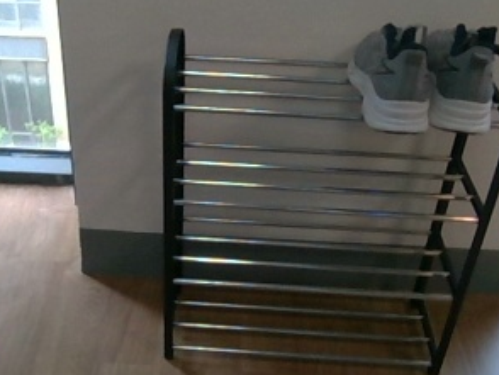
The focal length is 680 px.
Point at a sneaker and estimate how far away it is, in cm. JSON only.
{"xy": [389, 65], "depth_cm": 87.6}
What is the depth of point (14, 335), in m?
1.191
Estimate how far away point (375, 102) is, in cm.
90.9
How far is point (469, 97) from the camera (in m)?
0.835
